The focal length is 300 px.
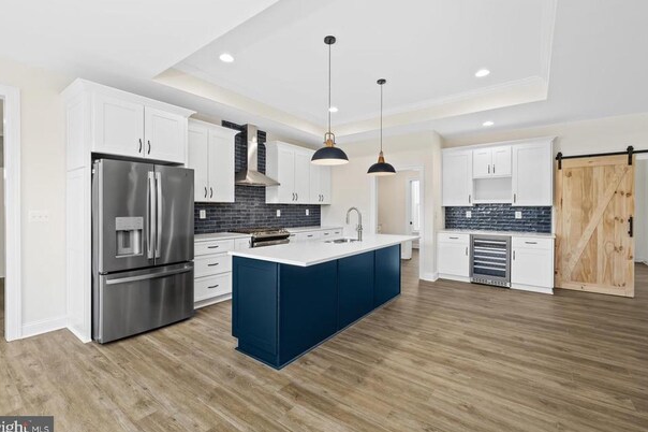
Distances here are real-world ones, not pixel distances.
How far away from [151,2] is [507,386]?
3867 millimetres

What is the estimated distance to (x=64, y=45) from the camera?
2716 millimetres

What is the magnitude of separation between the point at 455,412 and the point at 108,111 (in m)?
4.01

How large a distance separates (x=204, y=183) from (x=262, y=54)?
6.55 ft

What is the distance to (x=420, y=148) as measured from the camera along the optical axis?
5.59m

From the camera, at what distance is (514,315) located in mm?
3760

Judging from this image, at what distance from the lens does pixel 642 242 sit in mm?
7004

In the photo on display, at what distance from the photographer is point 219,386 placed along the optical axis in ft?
7.34

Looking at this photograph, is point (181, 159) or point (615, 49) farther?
point (181, 159)

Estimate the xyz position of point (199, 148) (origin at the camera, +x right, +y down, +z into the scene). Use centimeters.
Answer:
(-179, -96, 425)

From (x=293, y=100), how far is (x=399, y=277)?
3.21m

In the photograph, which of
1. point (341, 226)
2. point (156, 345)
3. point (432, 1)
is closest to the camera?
point (432, 1)

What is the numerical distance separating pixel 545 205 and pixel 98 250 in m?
6.37

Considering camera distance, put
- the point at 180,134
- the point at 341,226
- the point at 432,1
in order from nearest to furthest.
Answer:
the point at 432,1, the point at 180,134, the point at 341,226

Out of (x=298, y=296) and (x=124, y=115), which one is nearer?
(x=298, y=296)

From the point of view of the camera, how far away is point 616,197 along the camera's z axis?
15.2 feet

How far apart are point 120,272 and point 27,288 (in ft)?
3.28

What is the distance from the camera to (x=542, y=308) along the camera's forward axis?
4.00m

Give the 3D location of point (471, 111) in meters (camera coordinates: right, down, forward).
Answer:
(2.18, -1.56, 4.42)

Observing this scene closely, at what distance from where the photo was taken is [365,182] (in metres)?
6.37

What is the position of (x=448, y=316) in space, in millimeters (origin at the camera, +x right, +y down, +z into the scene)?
(1536, 1232, 3710)

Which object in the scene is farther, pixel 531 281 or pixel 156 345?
pixel 531 281

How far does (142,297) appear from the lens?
3134mm
